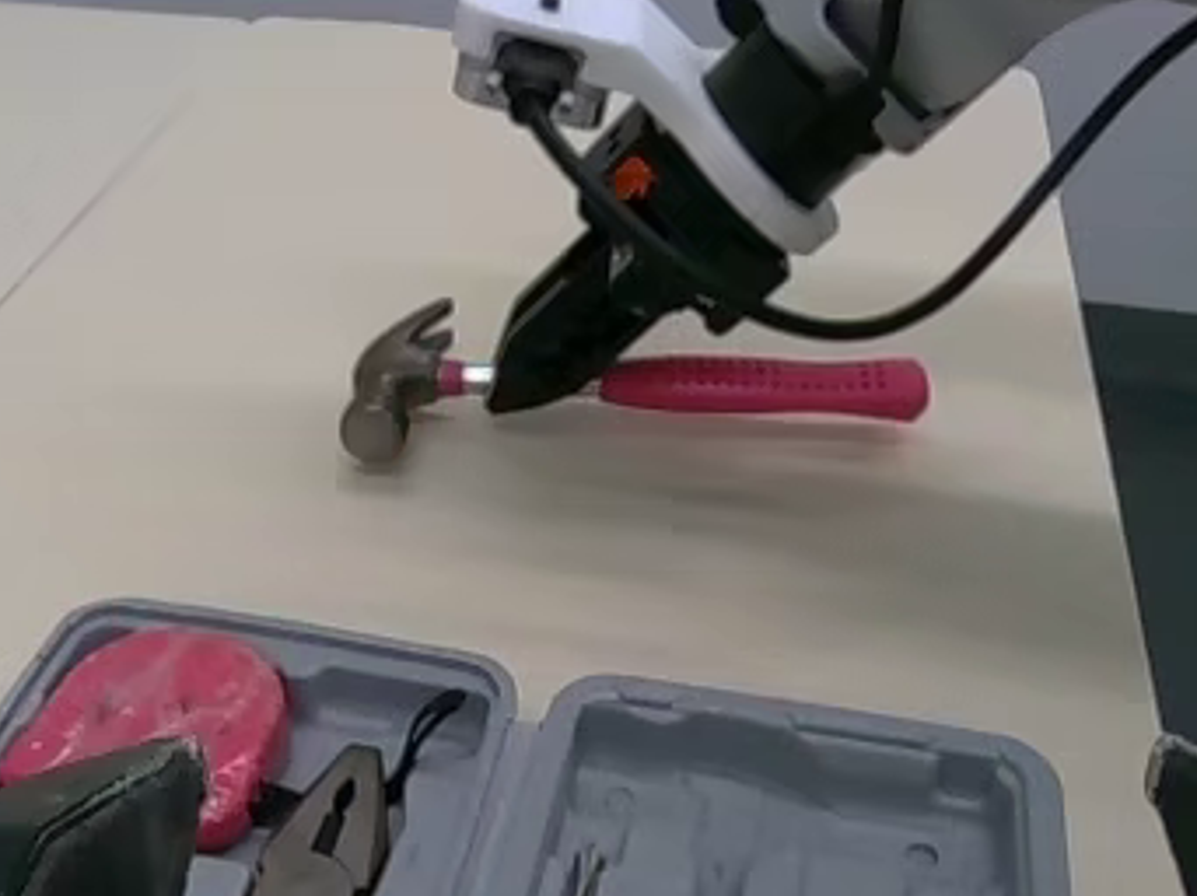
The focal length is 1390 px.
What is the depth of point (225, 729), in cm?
31.9
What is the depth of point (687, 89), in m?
0.349
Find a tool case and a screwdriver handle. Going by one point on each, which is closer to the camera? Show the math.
Tool case: pixel (757, 824), depth ≈ 32.4 cm
Screwdriver handle: pixel (883, 386), depth ≈ 42.5 cm
Compare the depths: 32.4 < 42.5
Closer: tool case
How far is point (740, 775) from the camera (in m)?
0.333
